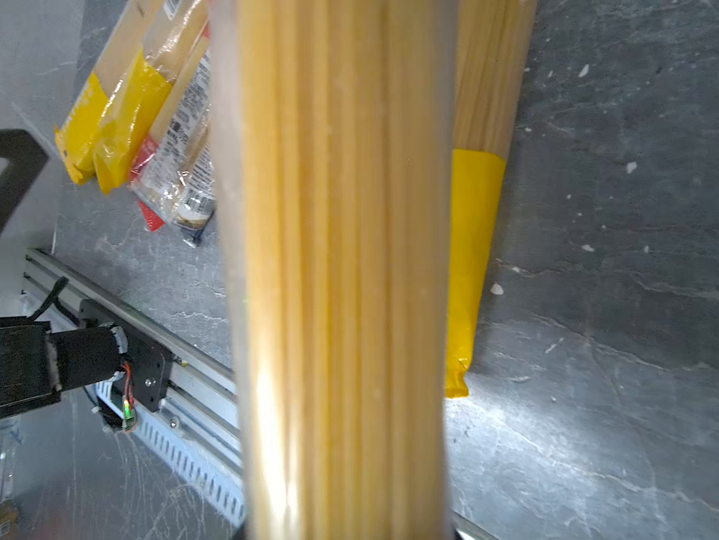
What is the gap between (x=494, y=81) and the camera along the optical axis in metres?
0.18

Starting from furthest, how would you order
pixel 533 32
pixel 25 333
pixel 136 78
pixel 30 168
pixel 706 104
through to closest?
pixel 136 78 > pixel 25 333 > pixel 533 32 > pixel 706 104 > pixel 30 168

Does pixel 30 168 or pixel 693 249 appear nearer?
pixel 30 168

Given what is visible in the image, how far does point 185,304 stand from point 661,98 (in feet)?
1.38

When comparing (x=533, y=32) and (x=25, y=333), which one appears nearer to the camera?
(x=533, y=32)

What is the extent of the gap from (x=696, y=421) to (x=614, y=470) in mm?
48

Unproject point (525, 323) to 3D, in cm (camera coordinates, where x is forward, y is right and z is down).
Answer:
(20.1, 10.8, 3.3)

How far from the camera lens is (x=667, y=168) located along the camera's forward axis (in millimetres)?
173

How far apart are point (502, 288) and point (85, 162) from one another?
0.52m

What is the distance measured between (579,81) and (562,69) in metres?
0.01

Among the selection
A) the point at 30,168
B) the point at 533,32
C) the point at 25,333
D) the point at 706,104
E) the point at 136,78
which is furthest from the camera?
the point at 136,78

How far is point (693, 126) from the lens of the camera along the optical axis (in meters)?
0.17

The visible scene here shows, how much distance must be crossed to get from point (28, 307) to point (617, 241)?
0.78 m

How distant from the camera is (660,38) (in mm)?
174

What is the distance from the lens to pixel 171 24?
284mm

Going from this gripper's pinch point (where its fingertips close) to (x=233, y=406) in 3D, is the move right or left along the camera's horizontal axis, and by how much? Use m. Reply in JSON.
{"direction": "left", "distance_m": 0.126}

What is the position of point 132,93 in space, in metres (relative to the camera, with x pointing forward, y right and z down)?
(0.322, -0.249, -0.181)

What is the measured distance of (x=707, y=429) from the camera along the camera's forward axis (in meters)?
0.17

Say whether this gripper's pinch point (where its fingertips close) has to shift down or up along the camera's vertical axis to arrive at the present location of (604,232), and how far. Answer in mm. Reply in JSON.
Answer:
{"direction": "up", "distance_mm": 71}

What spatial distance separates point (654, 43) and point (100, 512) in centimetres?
71.2

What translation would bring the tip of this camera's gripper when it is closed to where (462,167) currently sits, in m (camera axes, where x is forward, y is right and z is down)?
(0.095, 0.067, -0.110)

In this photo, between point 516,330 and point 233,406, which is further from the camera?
point 233,406

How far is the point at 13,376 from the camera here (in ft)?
0.89

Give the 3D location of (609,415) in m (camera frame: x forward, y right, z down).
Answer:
(0.183, 0.147, 0.080)

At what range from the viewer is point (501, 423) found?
20.6 centimetres

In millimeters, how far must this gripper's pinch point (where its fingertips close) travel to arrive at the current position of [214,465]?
298

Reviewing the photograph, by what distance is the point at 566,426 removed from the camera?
0.19 metres
